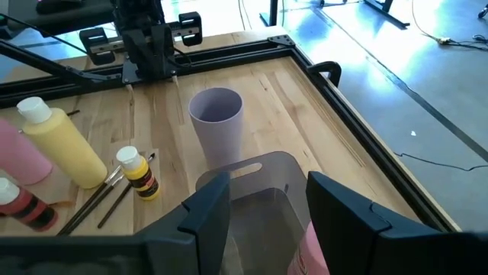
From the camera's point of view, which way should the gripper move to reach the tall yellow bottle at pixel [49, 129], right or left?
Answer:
left
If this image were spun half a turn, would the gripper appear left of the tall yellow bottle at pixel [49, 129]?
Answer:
yes
